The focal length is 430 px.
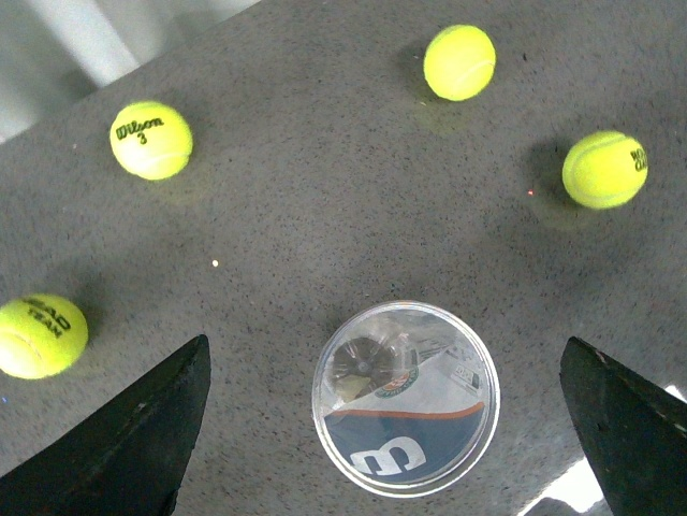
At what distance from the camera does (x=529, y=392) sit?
365 mm

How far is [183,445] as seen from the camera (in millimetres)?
86

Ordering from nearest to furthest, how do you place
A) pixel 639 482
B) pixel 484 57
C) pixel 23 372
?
pixel 639 482, pixel 23 372, pixel 484 57

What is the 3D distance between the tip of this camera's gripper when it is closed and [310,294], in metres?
0.288

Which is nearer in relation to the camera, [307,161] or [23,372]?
[23,372]

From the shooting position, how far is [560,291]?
38.7 cm

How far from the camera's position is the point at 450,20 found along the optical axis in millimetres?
468

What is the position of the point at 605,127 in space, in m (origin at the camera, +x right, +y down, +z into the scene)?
(0.267, -0.139, 0.431)

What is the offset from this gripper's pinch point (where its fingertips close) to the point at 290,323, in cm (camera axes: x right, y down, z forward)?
(-5.5, 3.0, 27.9)

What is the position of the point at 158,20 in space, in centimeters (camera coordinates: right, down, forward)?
(-19.0, -25.0, 43.6)

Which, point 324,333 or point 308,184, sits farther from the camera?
point 308,184

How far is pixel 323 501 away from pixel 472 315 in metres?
0.199

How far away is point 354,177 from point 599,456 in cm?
35.5

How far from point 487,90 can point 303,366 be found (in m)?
0.333

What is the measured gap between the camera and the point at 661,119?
43.4 cm

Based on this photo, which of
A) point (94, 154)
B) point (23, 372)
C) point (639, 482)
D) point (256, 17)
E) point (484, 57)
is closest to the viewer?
point (639, 482)

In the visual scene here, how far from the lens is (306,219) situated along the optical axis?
1.332 feet

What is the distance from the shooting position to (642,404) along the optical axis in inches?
2.99

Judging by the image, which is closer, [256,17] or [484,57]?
[484,57]

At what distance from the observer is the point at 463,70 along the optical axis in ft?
1.269

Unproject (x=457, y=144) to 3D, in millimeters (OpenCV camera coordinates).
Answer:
(115, -119, 426)

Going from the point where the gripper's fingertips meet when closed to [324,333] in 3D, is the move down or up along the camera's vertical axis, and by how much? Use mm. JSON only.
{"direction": "down", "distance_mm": 40}

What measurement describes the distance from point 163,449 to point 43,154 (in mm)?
457

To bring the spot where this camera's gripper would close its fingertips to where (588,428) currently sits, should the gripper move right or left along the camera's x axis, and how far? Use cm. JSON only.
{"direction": "right", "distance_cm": 4.3}

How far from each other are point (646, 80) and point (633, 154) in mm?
156

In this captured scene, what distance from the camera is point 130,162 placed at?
14.52 inches

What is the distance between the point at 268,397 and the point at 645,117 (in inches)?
18.19
